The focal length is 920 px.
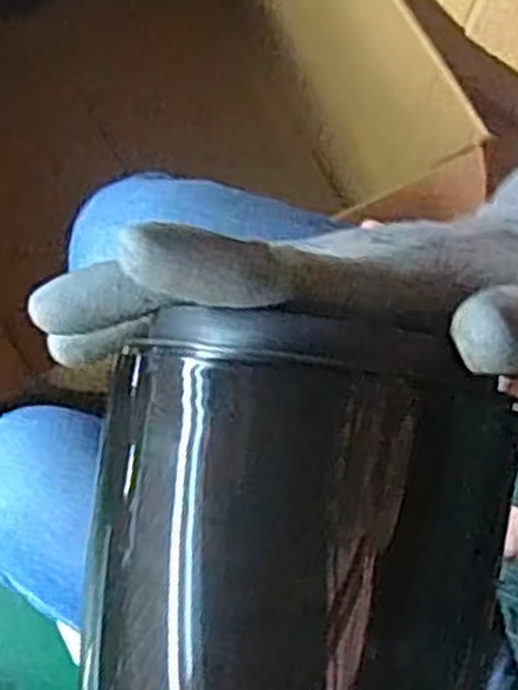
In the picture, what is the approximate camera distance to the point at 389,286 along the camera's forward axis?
26.4 cm

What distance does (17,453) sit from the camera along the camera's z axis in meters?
0.46

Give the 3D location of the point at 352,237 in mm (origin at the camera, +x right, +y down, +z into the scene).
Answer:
(29, -33, 293)

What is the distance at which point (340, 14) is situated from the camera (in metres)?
0.83

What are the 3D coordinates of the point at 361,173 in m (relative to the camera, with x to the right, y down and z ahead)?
(0.102, -0.170, 0.946)

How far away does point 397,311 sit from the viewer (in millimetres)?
254

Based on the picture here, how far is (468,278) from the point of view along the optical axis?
27.9 centimetres

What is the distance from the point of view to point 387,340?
0.25m

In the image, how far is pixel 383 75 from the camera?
815mm

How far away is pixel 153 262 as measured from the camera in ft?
0.76

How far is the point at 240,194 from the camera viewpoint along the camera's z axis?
524 mm
